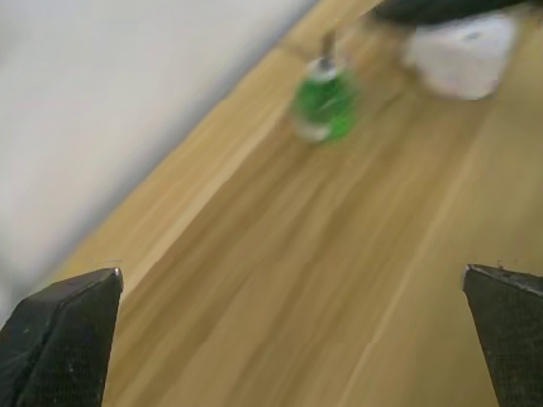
What's the camera's distance to point [538, 185]?
Answer:
353 mm
Of point [58, 400] and point [328, 209], which lies nearer to the camera?
Answer:
point [58, 400]
Estimate how far from the lens point [442, 239] is.
Answer:
338 mm
